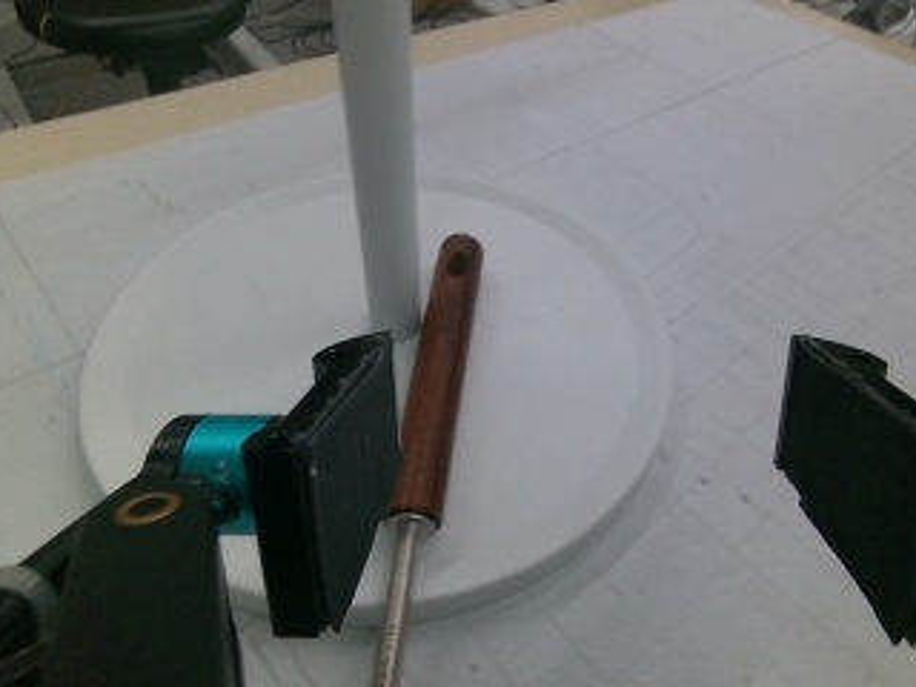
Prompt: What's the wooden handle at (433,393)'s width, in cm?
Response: about 1.6 cm

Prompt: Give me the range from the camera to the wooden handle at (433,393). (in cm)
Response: about 19.8 cm

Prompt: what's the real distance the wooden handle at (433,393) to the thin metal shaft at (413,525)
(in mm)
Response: about 44 mm

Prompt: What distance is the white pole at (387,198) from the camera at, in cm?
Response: about 18.5 cm

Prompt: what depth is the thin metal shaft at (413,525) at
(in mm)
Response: about 170 mm

